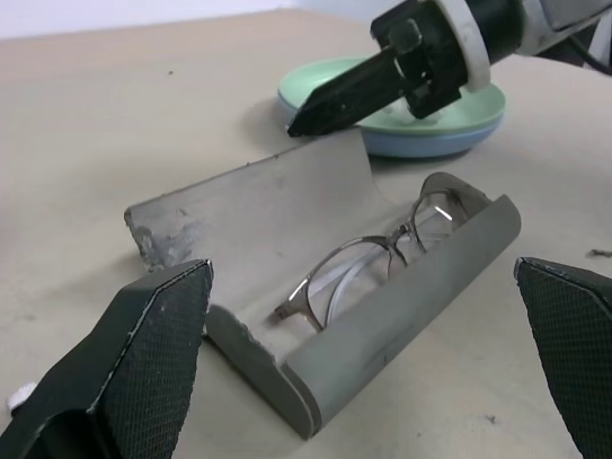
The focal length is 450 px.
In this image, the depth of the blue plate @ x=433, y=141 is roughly 0.308 m.
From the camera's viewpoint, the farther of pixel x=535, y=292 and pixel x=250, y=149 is pixel x=250, y=149.
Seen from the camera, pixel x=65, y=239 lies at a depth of 0.237 m.
